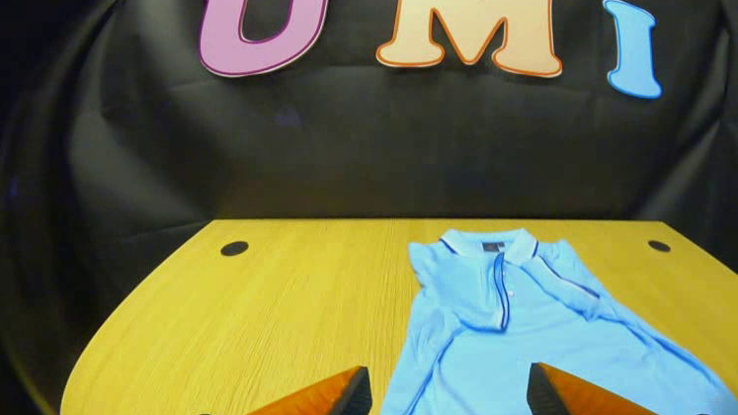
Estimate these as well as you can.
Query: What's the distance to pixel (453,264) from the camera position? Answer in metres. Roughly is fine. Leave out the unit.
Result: 0.42
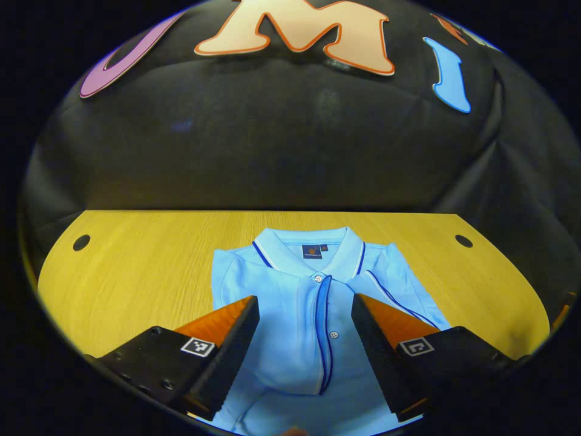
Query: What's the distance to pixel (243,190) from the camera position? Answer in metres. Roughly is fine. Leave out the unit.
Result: 0.33
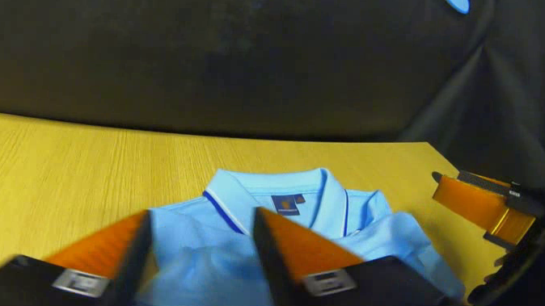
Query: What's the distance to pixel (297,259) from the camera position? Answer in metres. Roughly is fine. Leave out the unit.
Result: 0.10
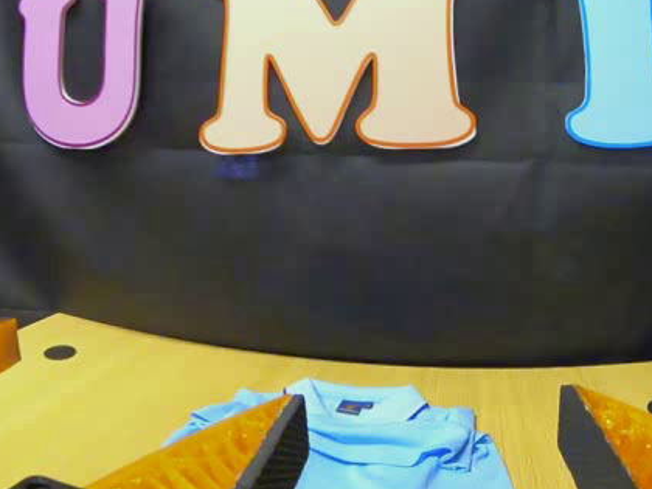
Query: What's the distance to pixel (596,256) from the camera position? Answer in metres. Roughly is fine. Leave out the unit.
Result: 0.58
